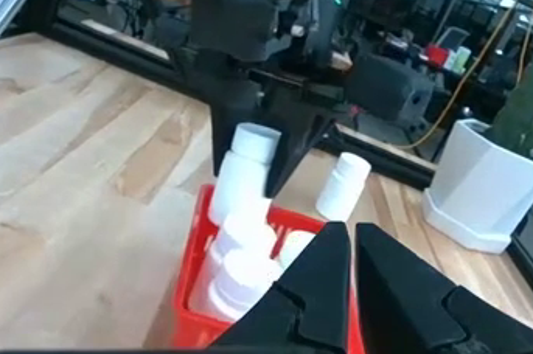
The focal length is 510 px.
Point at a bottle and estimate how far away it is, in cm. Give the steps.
Location: (240, 191)
Endpoints: (238, 209), (261, 126)
Span in pixels = sqrt((261 - 238)**2 + (209 - 126)**2) = 86 px
Physical span ~ 5.5 cm
Depth = focal length * physical span / span in pixels = 510 * 5.5 / 86 = 32.6 cm
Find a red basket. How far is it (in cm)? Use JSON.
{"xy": [198, 328], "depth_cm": 25.9}
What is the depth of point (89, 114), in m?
0.548
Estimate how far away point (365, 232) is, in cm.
10.0
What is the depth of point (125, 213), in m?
0.413
